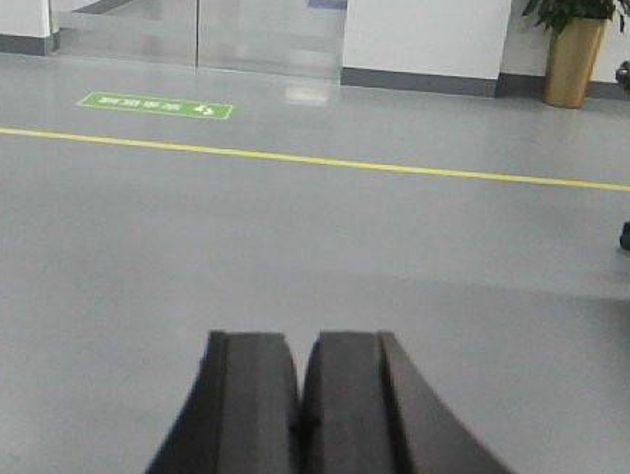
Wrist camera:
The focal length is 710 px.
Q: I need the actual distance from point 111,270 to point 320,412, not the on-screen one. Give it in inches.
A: 80.7 in
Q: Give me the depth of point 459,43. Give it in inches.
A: 173.1 in
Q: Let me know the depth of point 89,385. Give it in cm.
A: 159.0 cm
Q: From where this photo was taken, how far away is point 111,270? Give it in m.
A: 2.054 m
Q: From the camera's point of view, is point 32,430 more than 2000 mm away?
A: No
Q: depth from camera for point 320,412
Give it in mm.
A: 93 mm
